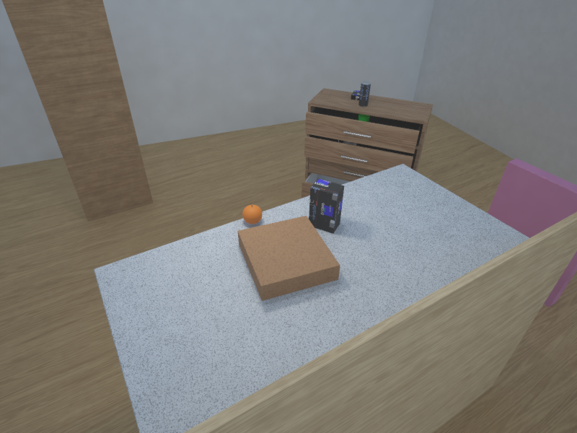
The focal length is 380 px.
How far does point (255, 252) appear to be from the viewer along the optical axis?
3.692 ft

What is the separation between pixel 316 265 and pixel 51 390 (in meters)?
1.354

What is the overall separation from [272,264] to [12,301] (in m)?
1.706

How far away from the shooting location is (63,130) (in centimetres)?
217.9

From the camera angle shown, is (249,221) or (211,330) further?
(249,221)

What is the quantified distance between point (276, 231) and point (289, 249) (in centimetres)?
9.4

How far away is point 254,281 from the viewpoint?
1.097 meters

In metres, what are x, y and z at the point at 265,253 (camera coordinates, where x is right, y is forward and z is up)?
(-0.067, 1.123, -0.110)

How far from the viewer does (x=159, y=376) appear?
0.877 m

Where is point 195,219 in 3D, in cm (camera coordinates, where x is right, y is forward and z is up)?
(-63.5, 258.5, -1.7)

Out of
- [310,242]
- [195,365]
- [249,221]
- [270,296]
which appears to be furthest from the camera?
[249,221]

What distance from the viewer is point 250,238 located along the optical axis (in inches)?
46.36

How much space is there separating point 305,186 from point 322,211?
3.866 ft

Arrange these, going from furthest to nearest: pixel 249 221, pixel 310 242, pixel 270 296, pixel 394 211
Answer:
pixel 394 211 → pixel 249 221 → pixel 310 242 → pixel 270 296

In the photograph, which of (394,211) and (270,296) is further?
(394,211)

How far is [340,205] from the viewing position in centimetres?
127.3

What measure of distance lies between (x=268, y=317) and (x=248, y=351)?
11.4cm

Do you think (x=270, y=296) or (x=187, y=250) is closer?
(x=270, y=296)

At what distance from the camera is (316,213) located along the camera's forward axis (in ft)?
4.196

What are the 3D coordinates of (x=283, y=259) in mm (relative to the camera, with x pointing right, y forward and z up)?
(-14, 1104, -125)

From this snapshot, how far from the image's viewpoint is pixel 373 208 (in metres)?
1.416

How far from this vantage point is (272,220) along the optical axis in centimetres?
135.0

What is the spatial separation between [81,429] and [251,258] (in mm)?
1076
